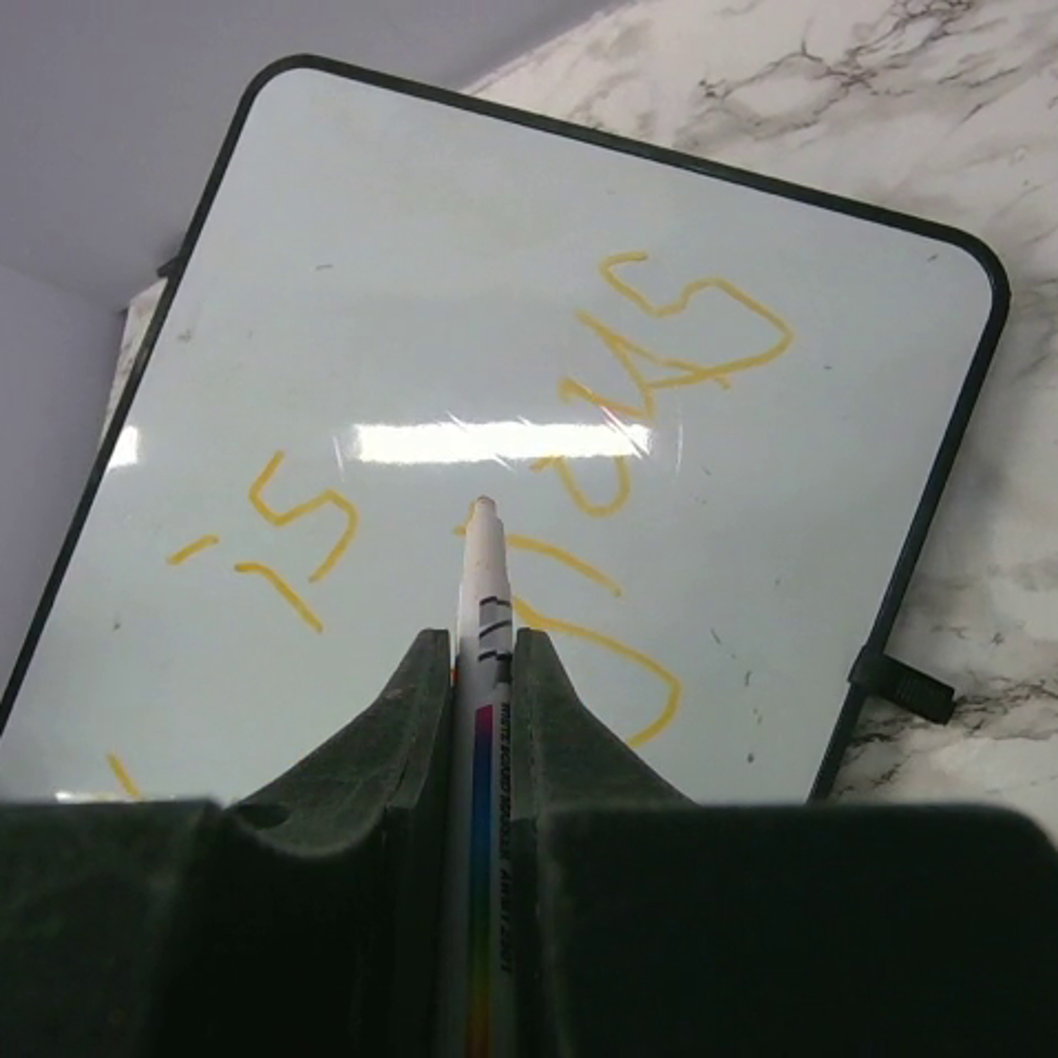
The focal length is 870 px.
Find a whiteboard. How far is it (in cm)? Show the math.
Pixel: (705, 374)
Edges: (117, 417), (889, 626)
Apparent size = sqrt((889 - 117)^2 + (626 - 417)^2) = 800 px
Actual size ≈ 30.3 cm
Depth = focal length * actual size / apparent size = 870 * 30.3 / 800 = 33.0 cm
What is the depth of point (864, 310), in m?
0.29
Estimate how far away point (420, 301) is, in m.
0.33
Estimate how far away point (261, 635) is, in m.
0.33
